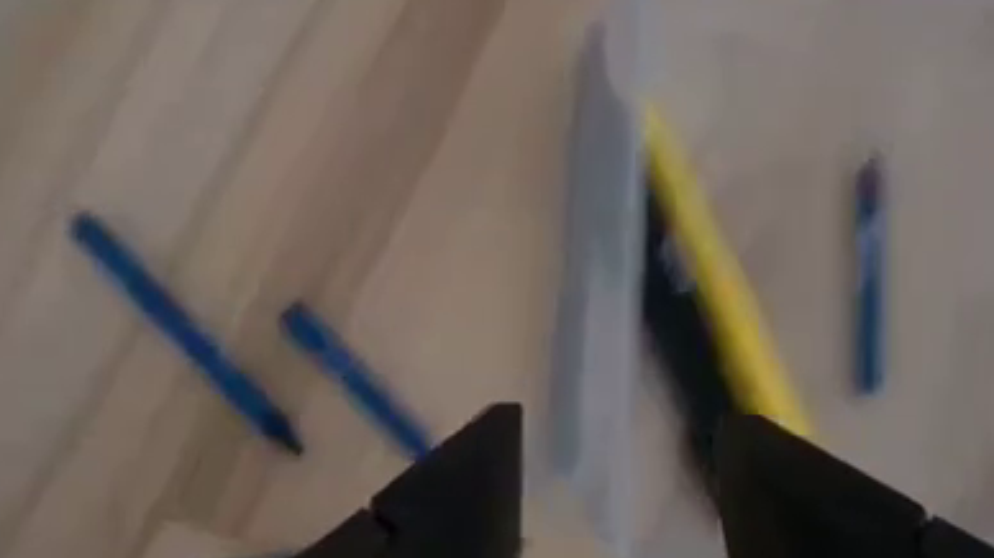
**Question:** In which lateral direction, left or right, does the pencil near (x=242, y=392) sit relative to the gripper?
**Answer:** left

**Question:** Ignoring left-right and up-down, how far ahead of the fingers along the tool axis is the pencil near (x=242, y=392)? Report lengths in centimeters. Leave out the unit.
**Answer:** 11.6

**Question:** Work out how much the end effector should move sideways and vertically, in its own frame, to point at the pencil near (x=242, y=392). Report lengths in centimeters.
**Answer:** left: 10.0; down: 4.7

